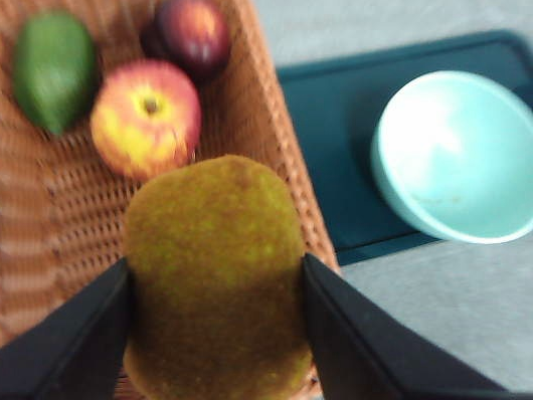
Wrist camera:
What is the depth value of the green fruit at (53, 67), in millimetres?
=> About 285 millimetres
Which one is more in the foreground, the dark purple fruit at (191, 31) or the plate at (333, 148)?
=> The dark purple fruit
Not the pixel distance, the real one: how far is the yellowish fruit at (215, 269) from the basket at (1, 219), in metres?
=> About 0.199 metres
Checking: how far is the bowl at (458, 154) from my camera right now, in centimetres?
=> About 36.0 centimetres
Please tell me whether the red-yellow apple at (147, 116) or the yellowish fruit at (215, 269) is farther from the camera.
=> The red-yellow apple
